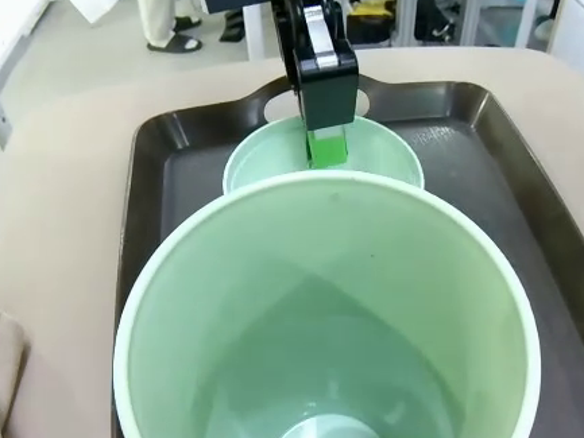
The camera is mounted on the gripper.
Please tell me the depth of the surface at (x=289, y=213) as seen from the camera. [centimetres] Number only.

13.2

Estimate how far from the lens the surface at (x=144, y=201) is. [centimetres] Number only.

33.2

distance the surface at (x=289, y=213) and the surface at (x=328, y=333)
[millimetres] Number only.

51

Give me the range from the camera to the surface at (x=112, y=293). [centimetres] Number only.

29.9

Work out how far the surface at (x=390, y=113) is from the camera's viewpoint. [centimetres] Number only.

39.4

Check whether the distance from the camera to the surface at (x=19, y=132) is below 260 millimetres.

No

